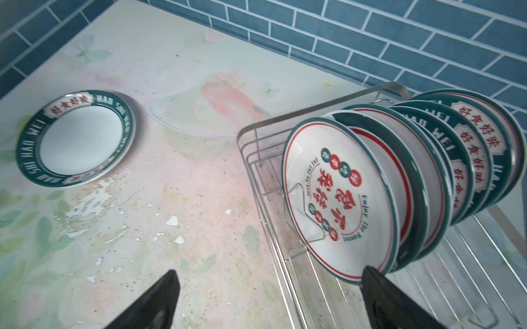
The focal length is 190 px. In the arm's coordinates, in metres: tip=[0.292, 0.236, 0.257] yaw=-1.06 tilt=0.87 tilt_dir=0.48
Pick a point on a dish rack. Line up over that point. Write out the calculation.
Dish rack: at (465, 283)
Where the gripper would land: (261, 262)
Offset right in the image ≈ 0.360 m
Offset up in the image ≈ -0.035 m
Image right, in the arm's axes = (cos(yaw), sin(yaw)) = (cos(-1.06), sin(-1.06)) = (0.489, -0.872)
Image up, in the arm's axes = (-sin(yaw), cos(yaw)) = (0.872, 0.489)
Move = offset right × image right + offset up × image up = 0.360 × (0.489, -0.872) + (-0.035) × (0.872, 0.489) = (0.146, -0.331) m
Target = tip + move = (0.292, 0.236) + (0.146, -0.331) = (0.438, -0.095) m
Distance to move = √(0.146² + (-0.331)²) = 0.362 m
Lined up before moving (within 0.02 m)? 0.362 ≥ 0.02, so no
